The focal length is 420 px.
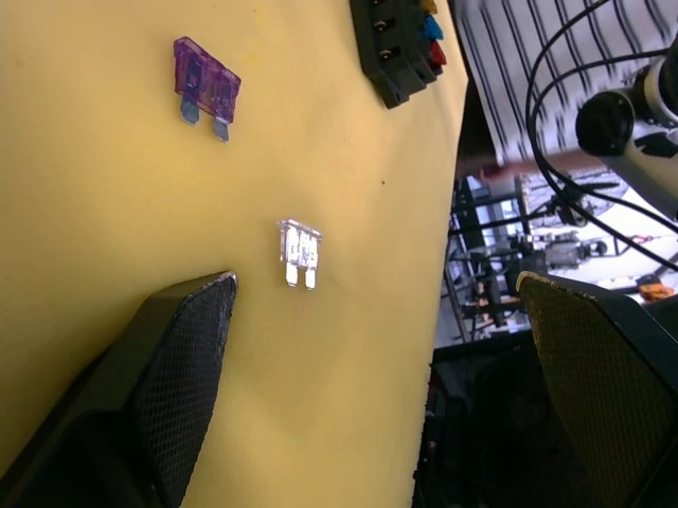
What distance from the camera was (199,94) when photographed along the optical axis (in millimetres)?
97

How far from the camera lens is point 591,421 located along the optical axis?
0.073m

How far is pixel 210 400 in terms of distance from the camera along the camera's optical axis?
0.257ft

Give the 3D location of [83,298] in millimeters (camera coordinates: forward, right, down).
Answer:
(71, -44, 9)

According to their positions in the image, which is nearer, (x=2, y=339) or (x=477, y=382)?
(x=2, y=339)

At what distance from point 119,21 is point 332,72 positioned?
0.344ft

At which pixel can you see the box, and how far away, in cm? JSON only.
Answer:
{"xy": [394, 48], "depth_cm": 20.6}

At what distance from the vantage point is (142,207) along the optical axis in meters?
0.083

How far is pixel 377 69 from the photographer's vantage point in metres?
0.204

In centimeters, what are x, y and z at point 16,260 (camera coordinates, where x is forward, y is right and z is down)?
(6.3, -5.0, 0.2)

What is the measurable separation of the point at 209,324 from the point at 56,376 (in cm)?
2.5

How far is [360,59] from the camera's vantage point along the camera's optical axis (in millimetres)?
209

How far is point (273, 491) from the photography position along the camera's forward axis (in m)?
0.095

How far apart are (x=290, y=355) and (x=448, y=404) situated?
26.3 cm

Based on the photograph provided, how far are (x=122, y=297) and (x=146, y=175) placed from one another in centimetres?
2.6

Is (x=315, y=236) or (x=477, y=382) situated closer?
(x=315, y=236)

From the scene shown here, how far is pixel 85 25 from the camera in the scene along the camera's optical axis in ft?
0.259

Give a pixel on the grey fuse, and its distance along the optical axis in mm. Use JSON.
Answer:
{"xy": [300, 250], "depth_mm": 122}

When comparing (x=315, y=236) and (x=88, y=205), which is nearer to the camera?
(x=88, y=205)
